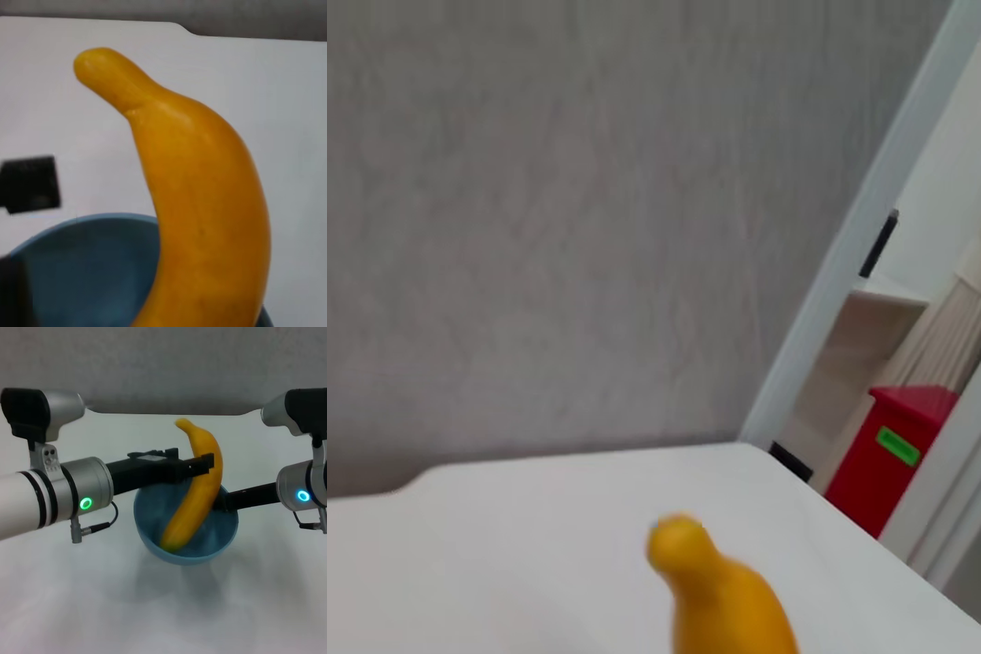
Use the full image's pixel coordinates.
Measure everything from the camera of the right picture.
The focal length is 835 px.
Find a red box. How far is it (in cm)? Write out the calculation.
Position in the image: (892, 455)
Opposite edges: (857, 433), (917, 467)
Span in pixels = sqrt((917 - 857)^2 + (467 - 433)^2) = 69 px
Physical span: about 12.6 cm
Depth = focal length * physical span / span in pixels = 835 * 12.6 / 69 = 152.5 cm
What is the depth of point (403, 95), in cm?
43.3
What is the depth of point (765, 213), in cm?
67.1
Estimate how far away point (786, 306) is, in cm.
76.4
